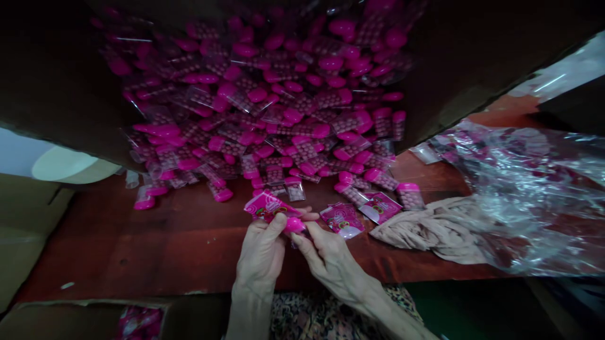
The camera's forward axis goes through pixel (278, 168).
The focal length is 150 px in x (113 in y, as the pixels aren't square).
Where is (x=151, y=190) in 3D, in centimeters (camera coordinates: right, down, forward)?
(-27.8, 6.3, 32.7)

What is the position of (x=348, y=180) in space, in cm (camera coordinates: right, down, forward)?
(14.0, 3.1, 29.2)

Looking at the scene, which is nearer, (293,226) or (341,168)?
(293,226)

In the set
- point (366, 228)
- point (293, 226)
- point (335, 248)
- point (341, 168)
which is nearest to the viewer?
point (335, 248)

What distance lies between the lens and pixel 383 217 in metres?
0.280

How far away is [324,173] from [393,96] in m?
0.218

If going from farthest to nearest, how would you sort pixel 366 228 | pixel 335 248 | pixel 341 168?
pixel 341 168 → pixel 366 228 → pixel 335 248

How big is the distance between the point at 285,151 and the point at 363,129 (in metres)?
0.164

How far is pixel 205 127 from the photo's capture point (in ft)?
0.955

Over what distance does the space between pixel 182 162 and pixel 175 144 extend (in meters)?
0.047

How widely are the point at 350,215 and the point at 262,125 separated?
0.978ft

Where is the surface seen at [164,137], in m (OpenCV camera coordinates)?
(-0.200, -0.073, 0.265)

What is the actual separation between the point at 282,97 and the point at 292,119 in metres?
0.062

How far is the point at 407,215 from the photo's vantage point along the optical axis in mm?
274

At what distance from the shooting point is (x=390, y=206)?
290mm

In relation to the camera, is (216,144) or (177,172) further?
(177,172)

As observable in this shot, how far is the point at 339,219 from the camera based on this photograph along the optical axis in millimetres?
285

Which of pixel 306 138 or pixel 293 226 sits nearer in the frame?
pixel 293 226

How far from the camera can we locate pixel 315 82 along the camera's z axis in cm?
28.1

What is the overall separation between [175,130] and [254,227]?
0.256m

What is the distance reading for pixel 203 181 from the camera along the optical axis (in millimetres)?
342

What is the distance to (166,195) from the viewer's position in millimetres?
346

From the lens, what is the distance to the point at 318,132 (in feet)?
0.901
